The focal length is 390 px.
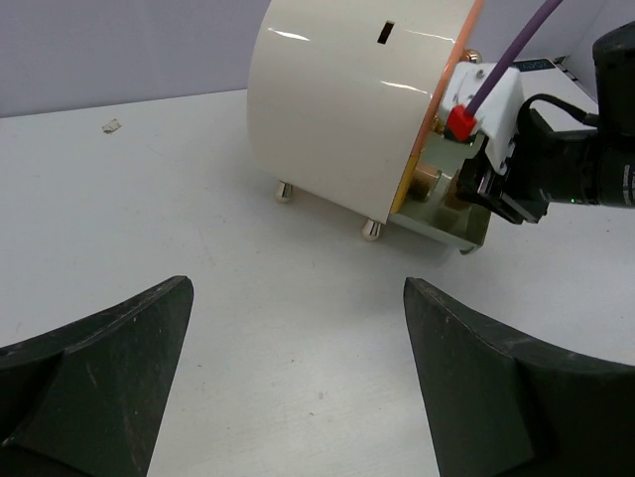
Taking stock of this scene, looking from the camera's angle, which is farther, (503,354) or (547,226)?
(547,226)

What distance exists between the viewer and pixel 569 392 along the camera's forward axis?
0.177 ft

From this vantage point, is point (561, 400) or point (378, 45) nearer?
point (561, 400)

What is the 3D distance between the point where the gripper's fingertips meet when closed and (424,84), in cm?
22.6

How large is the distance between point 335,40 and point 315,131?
7.6 centimetres

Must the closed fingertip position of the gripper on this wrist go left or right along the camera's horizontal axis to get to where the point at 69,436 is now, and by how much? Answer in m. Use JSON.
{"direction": "left", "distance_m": 0.042}

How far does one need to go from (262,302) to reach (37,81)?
45.6 cm

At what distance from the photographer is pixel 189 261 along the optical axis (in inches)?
18.03

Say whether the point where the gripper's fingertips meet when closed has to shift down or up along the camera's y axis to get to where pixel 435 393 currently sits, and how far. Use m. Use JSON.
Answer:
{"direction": "down", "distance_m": 0.027}

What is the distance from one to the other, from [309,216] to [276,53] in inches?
8.60

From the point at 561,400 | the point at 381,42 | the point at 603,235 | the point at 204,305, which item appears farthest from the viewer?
the point at 603,235

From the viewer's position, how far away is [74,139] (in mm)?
552

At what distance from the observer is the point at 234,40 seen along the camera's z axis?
0.58 metres

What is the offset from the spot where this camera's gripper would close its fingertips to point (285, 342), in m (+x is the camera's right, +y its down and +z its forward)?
(-0.021, 0.089, 0.265)

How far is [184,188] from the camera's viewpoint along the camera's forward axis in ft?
1.70

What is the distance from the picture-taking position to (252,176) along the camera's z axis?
54.0cm

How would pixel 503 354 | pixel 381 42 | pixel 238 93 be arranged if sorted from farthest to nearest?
1. pixel 238 93
2. pixel 381 42
3. pixel 503 354

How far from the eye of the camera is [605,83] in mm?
243

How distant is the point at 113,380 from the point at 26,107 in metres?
0.65

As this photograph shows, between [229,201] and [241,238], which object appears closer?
[241,238]

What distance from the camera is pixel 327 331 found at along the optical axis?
425 millimetres

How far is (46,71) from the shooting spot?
53.6 centimetres

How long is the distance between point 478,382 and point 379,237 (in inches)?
16.56

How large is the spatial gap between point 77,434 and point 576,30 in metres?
0.99

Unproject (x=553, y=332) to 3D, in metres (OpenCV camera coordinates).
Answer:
(0.281, 0.104, 0.445)

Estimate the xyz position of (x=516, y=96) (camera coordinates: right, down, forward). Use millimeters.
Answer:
(151, -106, 282)

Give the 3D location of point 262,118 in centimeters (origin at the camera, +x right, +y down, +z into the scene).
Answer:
(-4.5, -11.6, 36.5)
